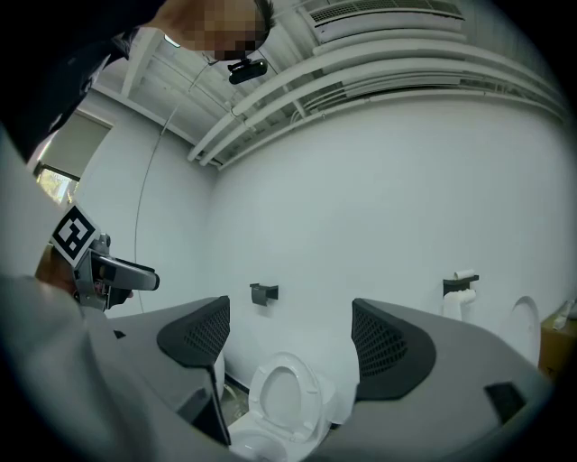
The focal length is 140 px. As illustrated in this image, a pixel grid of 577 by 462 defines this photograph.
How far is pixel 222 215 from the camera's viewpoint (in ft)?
4.783

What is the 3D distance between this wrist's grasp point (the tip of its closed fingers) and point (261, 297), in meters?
0.816

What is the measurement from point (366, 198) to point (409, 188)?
26.5 centimetres

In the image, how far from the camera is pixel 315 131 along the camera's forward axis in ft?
3.423

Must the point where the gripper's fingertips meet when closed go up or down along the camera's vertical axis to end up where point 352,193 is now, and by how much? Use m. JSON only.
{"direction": "up", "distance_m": 0.299}

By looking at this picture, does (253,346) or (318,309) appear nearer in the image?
(318,309)

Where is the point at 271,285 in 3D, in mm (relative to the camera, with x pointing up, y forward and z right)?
(-368, 918, -127)

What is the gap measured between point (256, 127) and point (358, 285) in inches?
77.29

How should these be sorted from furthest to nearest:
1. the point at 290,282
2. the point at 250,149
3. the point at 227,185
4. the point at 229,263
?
1. the point at 227,185
2. the point at 250,149
3. the point at 229,263
4. the point at 290,282

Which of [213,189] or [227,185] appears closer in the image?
[227,185]

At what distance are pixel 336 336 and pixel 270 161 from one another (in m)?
1.493

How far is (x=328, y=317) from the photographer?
0.680 m

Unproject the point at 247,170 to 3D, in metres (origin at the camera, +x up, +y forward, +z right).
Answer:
(0.717, 1.417, -0.478)

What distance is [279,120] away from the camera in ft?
4.489

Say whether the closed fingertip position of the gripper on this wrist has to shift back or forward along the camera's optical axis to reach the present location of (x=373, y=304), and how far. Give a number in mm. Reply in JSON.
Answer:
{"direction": "back", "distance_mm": 41}

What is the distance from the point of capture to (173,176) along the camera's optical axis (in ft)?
4.150

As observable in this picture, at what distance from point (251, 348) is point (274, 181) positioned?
1.414 m

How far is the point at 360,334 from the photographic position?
6.6 cm

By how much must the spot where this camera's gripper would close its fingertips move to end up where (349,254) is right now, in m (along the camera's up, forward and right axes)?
(-0.066, 0.605, 0.337)

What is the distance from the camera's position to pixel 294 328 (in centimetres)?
76.1

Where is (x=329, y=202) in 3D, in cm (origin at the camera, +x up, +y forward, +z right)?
(19.8, 84.0, 25.5)

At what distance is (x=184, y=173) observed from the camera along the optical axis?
1.383 m

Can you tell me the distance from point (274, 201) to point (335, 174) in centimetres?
51.3

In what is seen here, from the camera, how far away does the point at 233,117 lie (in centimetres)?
96.8

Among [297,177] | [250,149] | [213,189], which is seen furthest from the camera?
[213,189]

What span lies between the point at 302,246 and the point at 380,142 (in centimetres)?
91.2

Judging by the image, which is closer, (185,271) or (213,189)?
(185,271)
